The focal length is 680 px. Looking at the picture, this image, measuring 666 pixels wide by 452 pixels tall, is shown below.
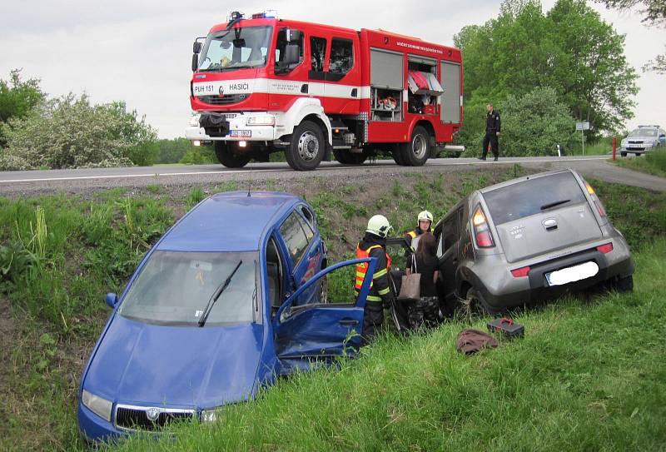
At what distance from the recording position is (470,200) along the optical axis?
740 cm

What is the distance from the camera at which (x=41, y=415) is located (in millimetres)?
6230

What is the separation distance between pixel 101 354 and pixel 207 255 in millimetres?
1300

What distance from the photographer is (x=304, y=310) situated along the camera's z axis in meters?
5.81

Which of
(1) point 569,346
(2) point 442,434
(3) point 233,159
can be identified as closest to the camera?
(2) point 442,434

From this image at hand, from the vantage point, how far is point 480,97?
72.2 m

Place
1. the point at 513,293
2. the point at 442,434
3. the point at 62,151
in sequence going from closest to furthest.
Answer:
1. the point at 442,434
2. the point at 513,293
3. the point at 62,151

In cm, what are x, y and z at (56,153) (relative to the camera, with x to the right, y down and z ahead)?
(-1241, -325, 3050)

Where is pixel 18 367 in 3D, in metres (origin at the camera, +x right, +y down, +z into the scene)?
(-3.03, 1.37, 6.57)

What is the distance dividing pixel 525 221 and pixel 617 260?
91 centimetres

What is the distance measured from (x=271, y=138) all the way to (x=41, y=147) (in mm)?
20422

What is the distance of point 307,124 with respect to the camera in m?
14.7

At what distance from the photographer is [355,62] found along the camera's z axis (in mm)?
15516

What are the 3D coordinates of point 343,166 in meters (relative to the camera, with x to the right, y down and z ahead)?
(0.28, -1.57, 18.05)

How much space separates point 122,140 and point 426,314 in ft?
96.9

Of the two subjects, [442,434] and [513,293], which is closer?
[442,434]

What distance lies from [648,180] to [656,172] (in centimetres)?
315

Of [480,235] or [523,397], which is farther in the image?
[480,235]

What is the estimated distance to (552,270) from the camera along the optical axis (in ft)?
20.8

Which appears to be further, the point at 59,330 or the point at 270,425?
the point at 59,330

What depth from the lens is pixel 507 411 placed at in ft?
12.9

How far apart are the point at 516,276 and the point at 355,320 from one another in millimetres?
1621

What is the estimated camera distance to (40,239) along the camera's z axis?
7.77m
